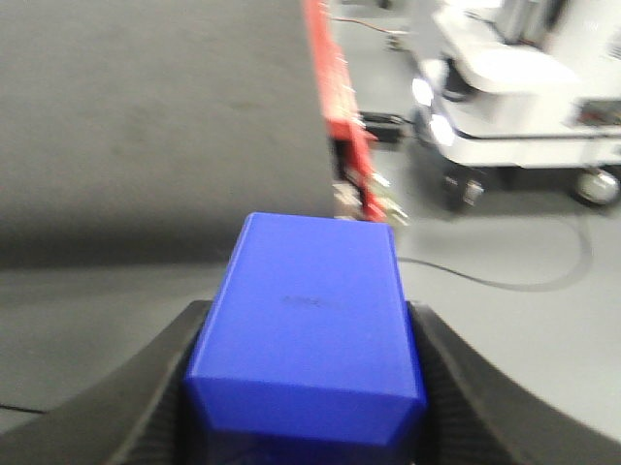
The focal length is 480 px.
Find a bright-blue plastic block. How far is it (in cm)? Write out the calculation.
Location: (305, 354)
Edges: (204, 324), (413, 341)
Size in pixels = √((413 − 204)² + (341 − 324)²) = 210 px
Actual size ≈ 4.2 cm
Depth = focal length × actual size ÷ size in pixels = 480 × 4.2 ÷ 210 = 9.6 cm
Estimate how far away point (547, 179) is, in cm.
179.4
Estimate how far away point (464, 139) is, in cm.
147.1
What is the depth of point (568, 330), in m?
1.365
